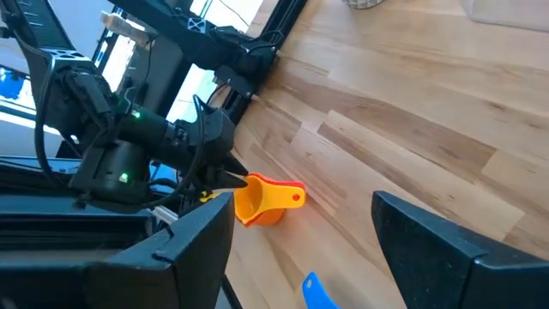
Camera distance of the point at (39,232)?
247.3cm

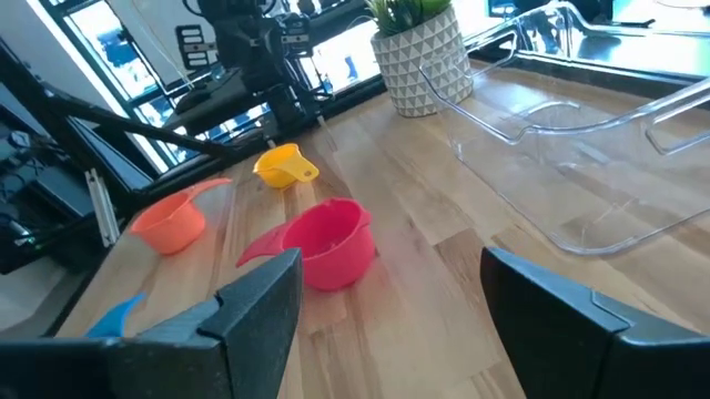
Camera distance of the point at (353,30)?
105.3cm

